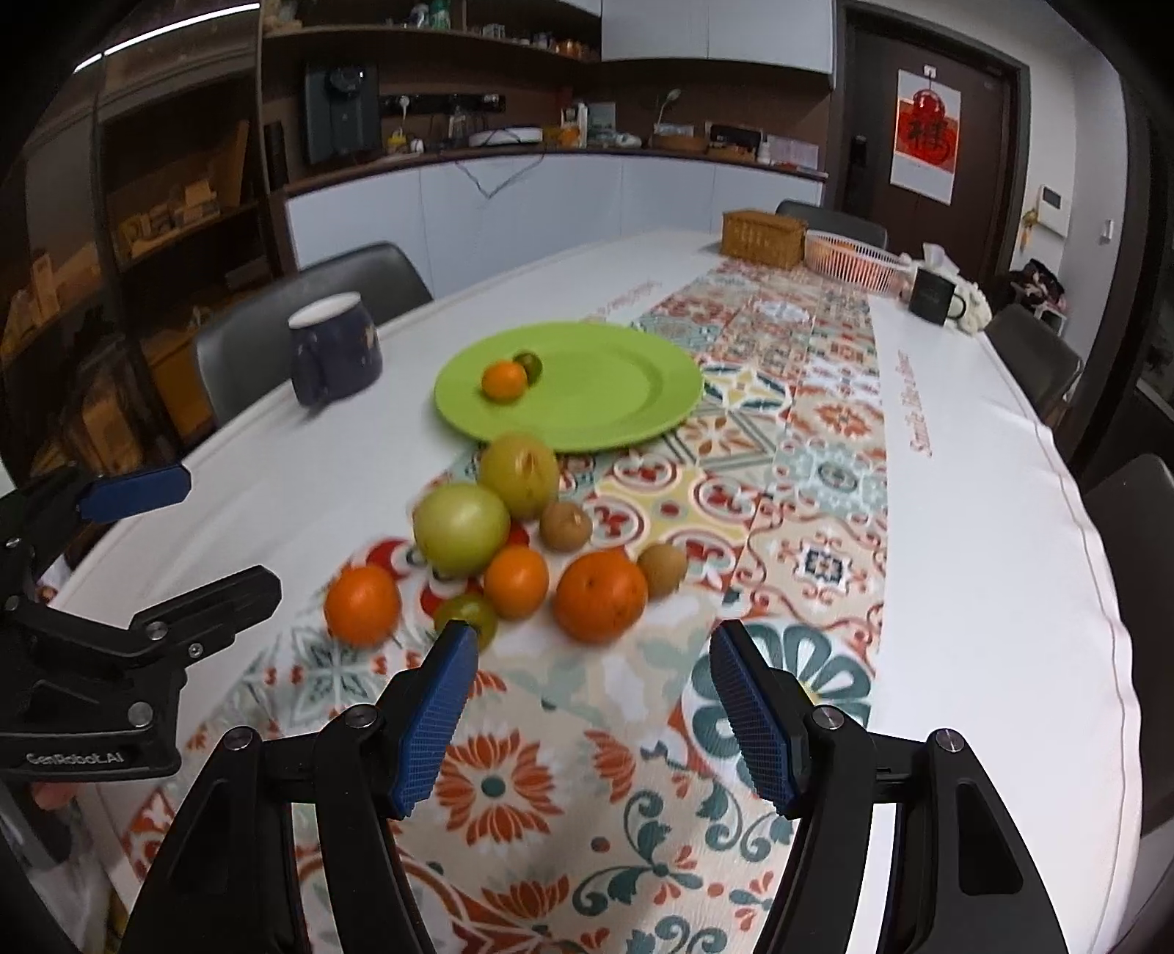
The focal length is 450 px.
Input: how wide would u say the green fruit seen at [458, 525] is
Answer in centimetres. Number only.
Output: 4.7
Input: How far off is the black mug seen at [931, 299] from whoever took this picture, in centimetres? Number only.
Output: 61.8
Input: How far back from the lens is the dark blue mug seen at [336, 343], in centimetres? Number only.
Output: 34.6
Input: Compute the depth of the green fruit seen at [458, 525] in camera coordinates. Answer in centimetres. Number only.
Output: 21.1
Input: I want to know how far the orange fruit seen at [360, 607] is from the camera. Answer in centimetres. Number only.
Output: 18.4
